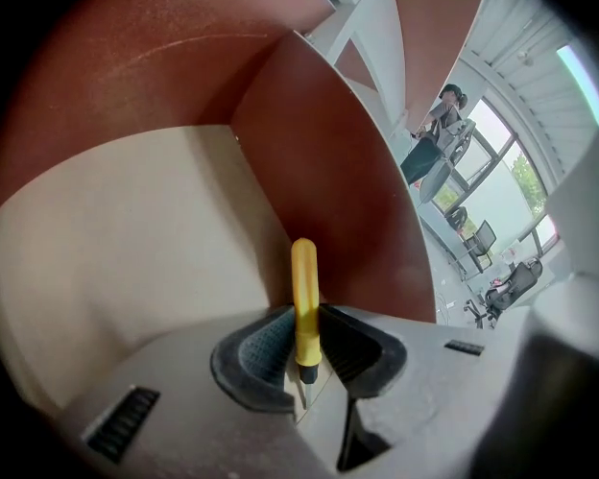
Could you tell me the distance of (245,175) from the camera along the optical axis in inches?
4.72

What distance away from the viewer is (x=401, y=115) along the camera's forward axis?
0.33 metres

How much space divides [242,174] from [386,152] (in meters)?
0.11

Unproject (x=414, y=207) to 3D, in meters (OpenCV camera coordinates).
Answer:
(0.064, -0.018, 0.067)

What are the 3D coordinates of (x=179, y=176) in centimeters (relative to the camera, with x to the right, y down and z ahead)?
(-8.6, -4.5, 8.2)

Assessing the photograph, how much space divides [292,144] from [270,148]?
0.074 ft

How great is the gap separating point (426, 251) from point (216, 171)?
0.16 meters

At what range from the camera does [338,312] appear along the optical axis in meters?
0.09

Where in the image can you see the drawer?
[138, 241]

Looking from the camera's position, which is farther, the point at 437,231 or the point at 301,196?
the point at 437,231

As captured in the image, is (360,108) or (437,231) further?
(437,231)

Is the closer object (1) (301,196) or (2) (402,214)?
(2) (402,214)

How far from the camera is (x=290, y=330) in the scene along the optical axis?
96 mm

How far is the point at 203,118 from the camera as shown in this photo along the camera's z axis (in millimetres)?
95

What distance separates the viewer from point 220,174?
0.10 meters

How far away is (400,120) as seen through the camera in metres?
0.35

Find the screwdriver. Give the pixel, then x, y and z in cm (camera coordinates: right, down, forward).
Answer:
[303,295], at (0.3, 4.1, 10.3)

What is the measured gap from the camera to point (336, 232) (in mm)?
104

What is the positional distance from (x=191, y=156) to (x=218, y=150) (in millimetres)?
26
